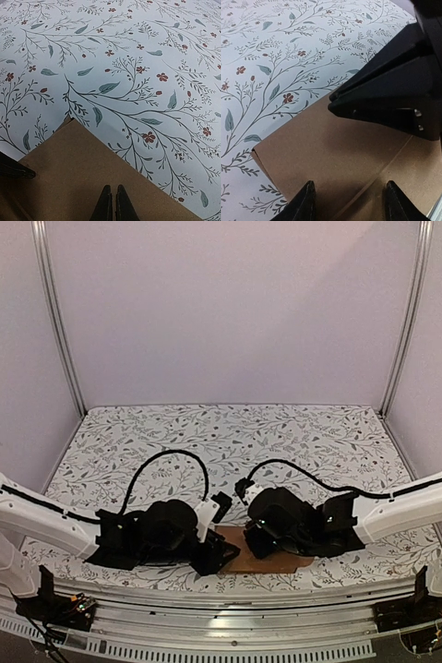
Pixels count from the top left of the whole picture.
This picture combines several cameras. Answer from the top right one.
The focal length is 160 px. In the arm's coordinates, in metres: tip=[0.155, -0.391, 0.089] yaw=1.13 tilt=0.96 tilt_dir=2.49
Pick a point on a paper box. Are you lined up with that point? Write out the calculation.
Paper box: pixel (338, 152)
Where the gripper would land if lowered vertically: (346, 188)
Error right in the picture ≈ -0.005 m
Error up in the picture ≈ 0.029 m
Picture right, in the arm's axes = (cos(yaw), sin(yaw)) = (cos(1.13), sin(1.13)) = (0.427, 0.904)
Picture up, in the arm's axes = (-sin(yaw), cos(yaw)) = (-0.904, 0.427)
Move = error right × picture right + error up × picture up = -0.005 × (0.427, 0.904) + 0.029 × (-0.904, 0.427) = (-0.028, 0.008) m
Target = tip + move = (0.155, -0.391) + (-0.028, 0.008) = (0.127, -0.383) m
Length of the move = √((-0.028)² + 0.008²) = 0.029 m
Lined up (within 0.02 m)? 0.029 ≥ 0.02, so no
